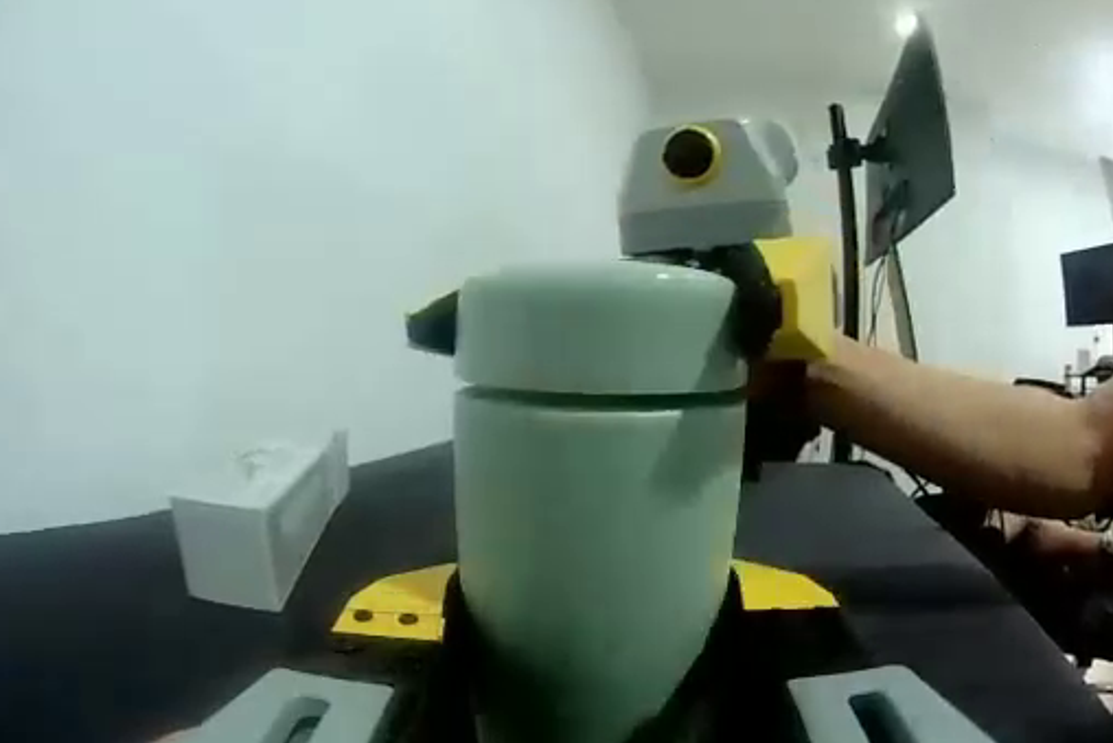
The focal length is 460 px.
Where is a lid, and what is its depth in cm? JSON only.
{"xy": [605, 329], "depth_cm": 6.8}
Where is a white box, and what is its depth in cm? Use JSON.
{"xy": [250, 522], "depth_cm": 19.0}
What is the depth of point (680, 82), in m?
2.17
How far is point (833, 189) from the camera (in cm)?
206.4
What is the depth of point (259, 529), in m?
0.19
